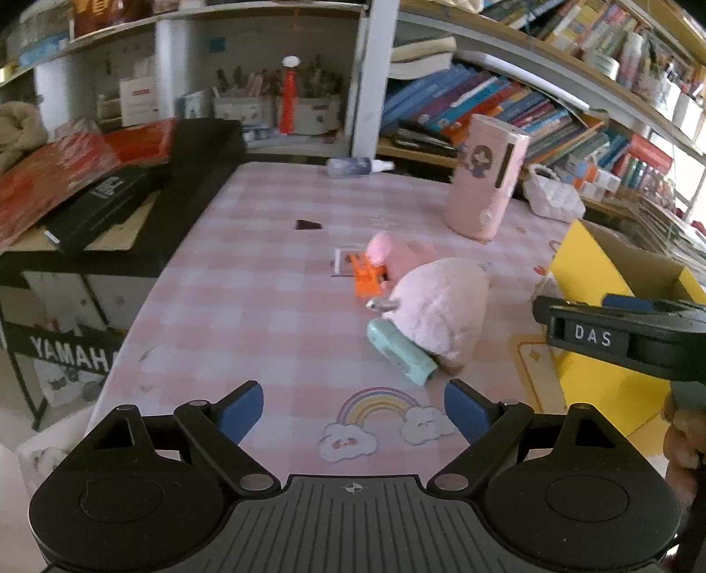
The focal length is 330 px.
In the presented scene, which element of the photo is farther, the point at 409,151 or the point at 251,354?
the point at 409,151

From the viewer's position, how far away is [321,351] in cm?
27.0

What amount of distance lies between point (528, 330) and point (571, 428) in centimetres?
28.1

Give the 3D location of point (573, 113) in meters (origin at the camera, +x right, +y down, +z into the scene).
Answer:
(0.477, -0.386, 0.537)

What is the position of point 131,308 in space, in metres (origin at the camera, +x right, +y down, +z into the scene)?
(-0.719, 0.062, 0.908)

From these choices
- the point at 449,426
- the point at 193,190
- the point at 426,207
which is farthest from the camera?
the point at 426,207

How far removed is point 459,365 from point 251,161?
0.511 metres

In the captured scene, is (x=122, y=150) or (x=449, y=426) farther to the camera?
(x=122, y=150)

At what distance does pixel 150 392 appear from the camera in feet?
0.706

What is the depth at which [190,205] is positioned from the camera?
1.246ft

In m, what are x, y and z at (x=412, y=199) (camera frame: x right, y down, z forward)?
(0.094, -0.138, 0.506)

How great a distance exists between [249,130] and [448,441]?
0.641 meters

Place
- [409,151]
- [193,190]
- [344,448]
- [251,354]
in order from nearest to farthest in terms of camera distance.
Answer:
[344,448] < [251,354] < [193,190] < [409,151]

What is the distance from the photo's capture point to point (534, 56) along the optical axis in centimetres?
49.9

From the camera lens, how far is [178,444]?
80mm

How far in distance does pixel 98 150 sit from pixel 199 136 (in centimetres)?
19.0

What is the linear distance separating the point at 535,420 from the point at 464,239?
381 millimetres

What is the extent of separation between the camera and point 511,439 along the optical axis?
0.234ft

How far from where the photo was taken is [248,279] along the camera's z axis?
1.058 ft

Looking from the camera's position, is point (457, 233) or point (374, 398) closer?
point (374, 398)

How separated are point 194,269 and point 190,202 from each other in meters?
0.112

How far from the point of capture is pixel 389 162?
55.9 centimetres

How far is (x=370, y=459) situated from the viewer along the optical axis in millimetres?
205
